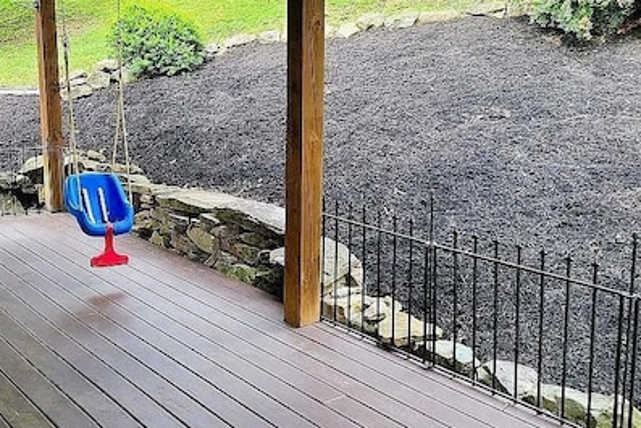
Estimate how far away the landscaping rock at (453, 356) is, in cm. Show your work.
Edges: (419, 346), (478, 368)
Physical size: about 28.7 cm
Size in pixels = sqrt((478 - 419)^2 + (368 - 346)^2) = 63 px
Focal length: about 740 px
Distance from the camera = focal length * physical size / size in pixels = 740 * 28.7 / 63 = 337.1 cm
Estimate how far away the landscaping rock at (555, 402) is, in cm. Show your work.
Edges: (531, 394), (588, 415)
Physical size: about 24.8 cm
Size in pixels = sqrt((588 - 531)^2 + (415 - 394)^2) = 61 px
Distance from the camera = focal length * physical size / size in pixels = 740 * 24.8 / 61 = 300.9 cm
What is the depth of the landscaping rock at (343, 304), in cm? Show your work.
Edges: (322, 305), (364, 305)
Physical size: about 21.3 cm
Size in pixels = 364 - 322 = 42 px
Distance from the camera = focal length * physical size / size in pixels = 740 * 21.3 / 42 = 375.3 cm
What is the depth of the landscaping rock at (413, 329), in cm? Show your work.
Edges: (381, 342), (439, 327)
Physical size: about 29.3 cm
Size in pixels = sqrt((439 - 381)^2 + (342 - 327)^2) = 60 px
Distance from the camera = focal length * physical size / size in pixels = 740 * 29.3 / 60 = 361.4 cm
